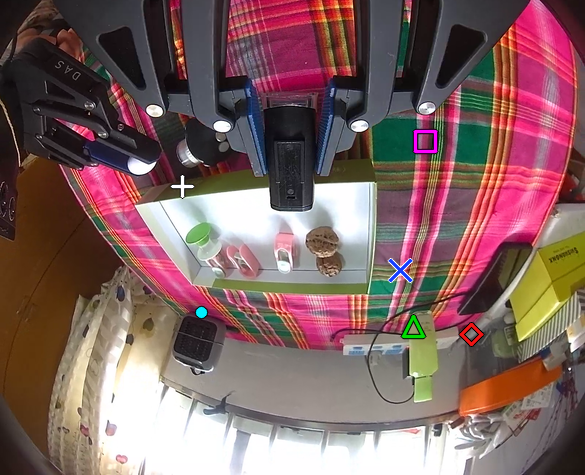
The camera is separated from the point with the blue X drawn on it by twenty-five centimetres.
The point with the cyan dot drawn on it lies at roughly forty-eight centimetres from the camera.
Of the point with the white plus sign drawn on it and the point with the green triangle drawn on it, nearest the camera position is the point with the white plus sign drawn on it.
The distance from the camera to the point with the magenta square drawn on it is fifteen centimetres.
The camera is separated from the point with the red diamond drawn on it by thirty-eight centimetres.
